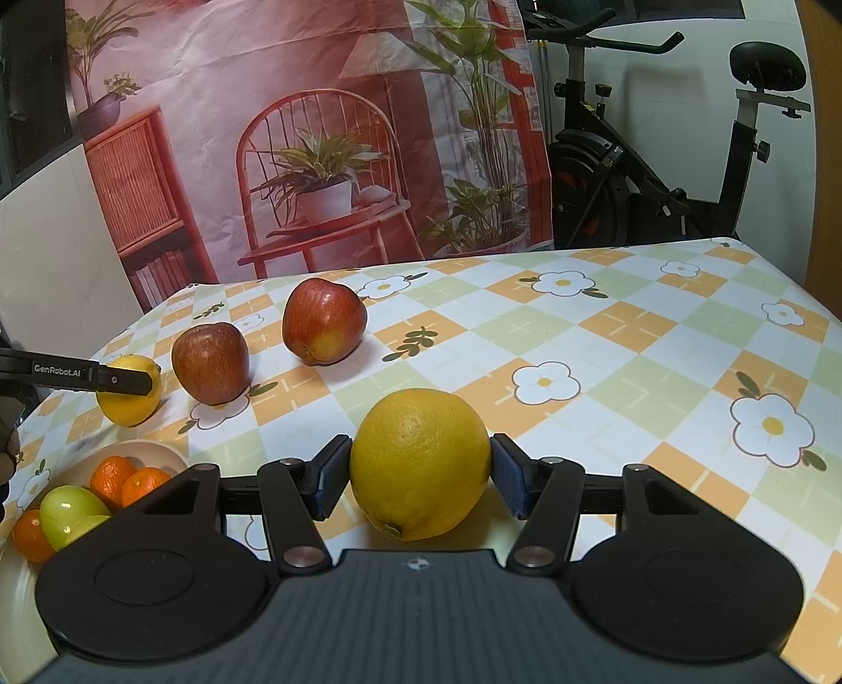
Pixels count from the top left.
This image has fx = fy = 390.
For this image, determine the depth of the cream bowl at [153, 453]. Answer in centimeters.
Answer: I'd estimate 19.9 cm.
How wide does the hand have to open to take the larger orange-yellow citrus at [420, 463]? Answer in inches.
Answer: About 1.8 in.
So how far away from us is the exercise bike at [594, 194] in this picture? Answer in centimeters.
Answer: It's about 108.5 cm away.
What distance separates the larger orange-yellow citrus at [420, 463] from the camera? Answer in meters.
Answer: Looks like 0.116 m.
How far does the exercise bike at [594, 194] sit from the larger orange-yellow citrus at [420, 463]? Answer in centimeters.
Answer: The distance is about 122.9 cm.
